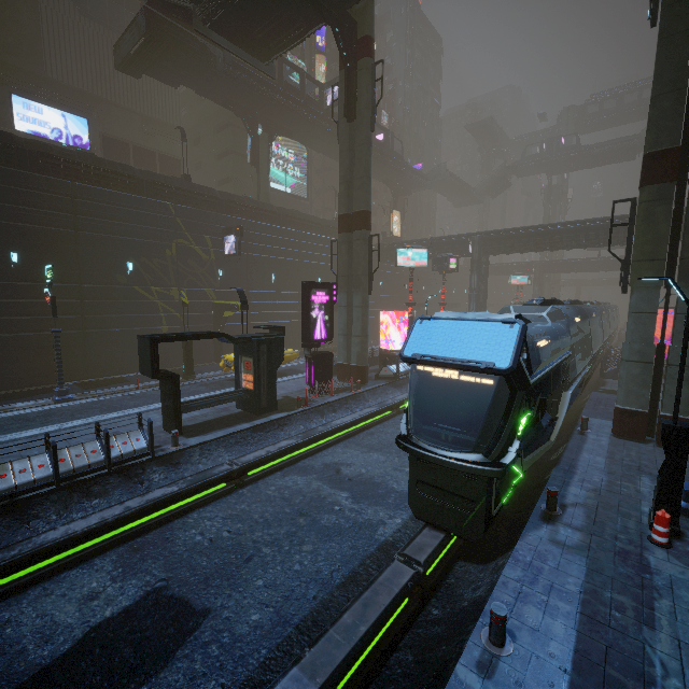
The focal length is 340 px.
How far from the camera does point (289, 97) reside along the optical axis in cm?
3228

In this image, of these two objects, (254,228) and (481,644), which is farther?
(254,228)

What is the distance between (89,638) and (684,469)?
12229 mm

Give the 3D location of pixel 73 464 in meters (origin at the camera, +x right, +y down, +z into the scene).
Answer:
(-7.73, 3.43, 9.84)

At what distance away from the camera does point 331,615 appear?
6816mm

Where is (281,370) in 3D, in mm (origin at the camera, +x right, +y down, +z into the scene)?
(-4576, 1916, 25031)

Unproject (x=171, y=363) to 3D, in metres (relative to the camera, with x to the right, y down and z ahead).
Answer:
(-12.98, 1.42, 25.88)

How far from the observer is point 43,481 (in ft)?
30.4

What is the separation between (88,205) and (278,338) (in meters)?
15.9

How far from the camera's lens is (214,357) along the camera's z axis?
2812 centimetres

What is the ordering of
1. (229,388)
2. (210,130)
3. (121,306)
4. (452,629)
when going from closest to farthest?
(452,629) → (229,388) → (121,306) → (210,130)

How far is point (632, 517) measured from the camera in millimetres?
8258

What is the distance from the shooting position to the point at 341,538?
9.01m

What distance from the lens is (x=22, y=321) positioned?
19188 millimetres

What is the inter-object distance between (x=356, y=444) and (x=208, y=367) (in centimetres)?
1560

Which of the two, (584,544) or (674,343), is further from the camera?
(674,343)

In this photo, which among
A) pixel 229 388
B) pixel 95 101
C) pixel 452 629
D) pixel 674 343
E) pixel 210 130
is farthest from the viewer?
pixel 210 130

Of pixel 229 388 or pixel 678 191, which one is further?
pixel 229 388

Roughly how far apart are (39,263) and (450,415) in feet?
77.7

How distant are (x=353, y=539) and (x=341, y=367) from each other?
13189 millimetres

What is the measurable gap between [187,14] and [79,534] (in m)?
26.0

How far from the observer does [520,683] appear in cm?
464

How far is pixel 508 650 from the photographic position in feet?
16.6
